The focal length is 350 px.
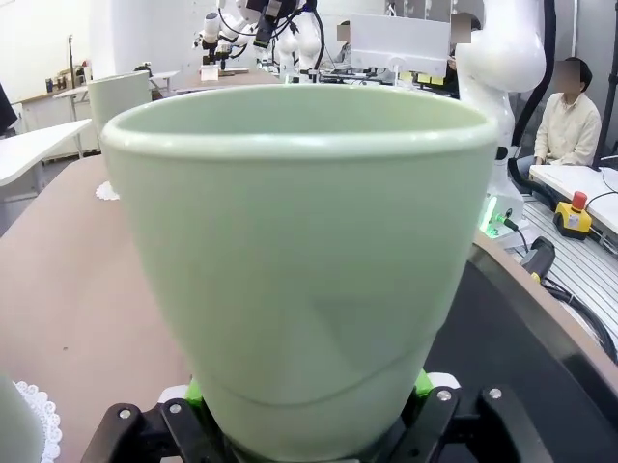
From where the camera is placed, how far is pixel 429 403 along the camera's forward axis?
0.091 meters

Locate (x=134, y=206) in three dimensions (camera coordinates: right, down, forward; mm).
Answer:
(-28, -5, 53)

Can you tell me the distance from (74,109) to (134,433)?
368.8cm

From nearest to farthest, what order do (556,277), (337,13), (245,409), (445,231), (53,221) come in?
(445,231)
(245,409)
(53,221)
(556,277)
(337,13)

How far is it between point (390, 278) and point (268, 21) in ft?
2.056

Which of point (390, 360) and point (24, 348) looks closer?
point (390, 360)

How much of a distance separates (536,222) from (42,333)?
2.974ft

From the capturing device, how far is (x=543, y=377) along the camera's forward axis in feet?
0.627

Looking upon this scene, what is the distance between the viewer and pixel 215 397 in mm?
82

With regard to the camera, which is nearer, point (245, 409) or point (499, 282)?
point (245, 409)

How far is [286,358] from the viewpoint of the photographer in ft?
0.209

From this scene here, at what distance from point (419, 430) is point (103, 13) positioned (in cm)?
383.3

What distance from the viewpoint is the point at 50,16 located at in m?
2.670

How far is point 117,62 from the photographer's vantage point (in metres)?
2.865

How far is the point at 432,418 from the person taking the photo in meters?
0.084

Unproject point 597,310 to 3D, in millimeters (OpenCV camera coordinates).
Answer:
(502, 129, 443)

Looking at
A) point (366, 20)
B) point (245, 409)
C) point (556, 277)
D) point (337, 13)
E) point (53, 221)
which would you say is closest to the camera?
point (245, 409)

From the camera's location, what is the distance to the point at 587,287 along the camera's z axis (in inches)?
19.43

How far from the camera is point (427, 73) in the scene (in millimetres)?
1913

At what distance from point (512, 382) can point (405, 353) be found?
0.593 feet

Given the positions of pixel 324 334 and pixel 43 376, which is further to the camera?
pixel 43 376

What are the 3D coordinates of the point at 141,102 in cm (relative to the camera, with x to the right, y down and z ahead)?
(-20.6, -16.6, 38.4)

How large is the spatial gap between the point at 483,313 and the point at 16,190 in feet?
3.777
